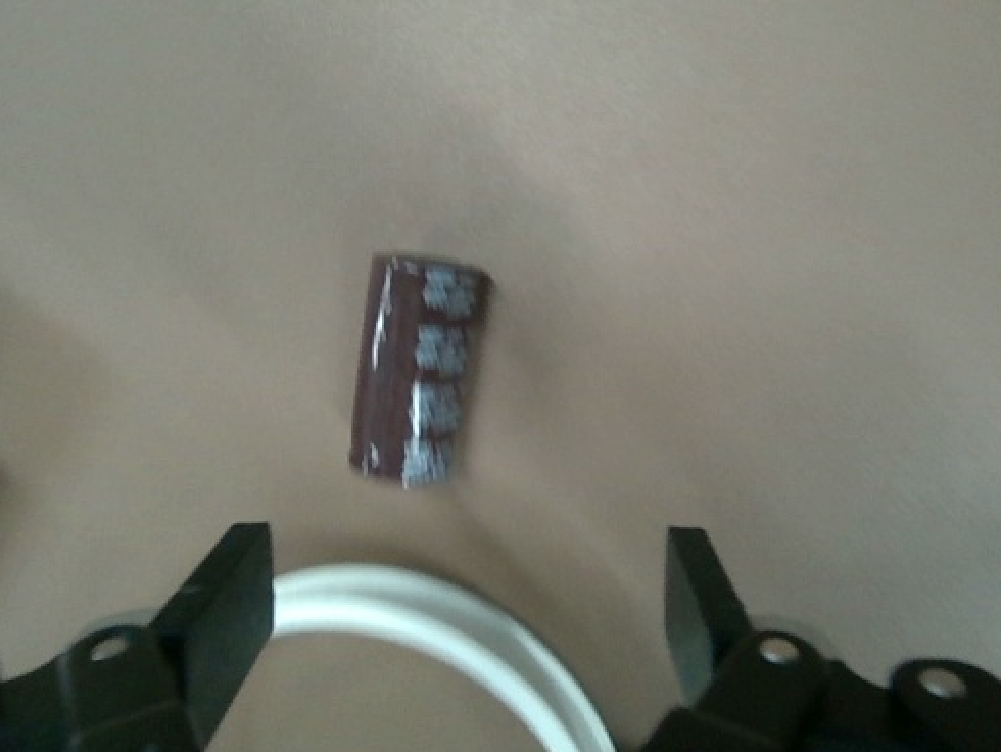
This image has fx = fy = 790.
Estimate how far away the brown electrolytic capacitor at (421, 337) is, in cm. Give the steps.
Actual span ≈ 6.1 cm
Opposite edges: (401, 482), (433, 258)
Apparent span = √((433 - 401)² + (482 - 258)²) = 226 px
Distance from the camera = focal length · actual span / apparent span = 790 · 6.1 / 226 = 21.3 cm
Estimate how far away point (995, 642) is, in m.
0.217
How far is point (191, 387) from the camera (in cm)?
25.0
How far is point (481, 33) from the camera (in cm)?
22.7
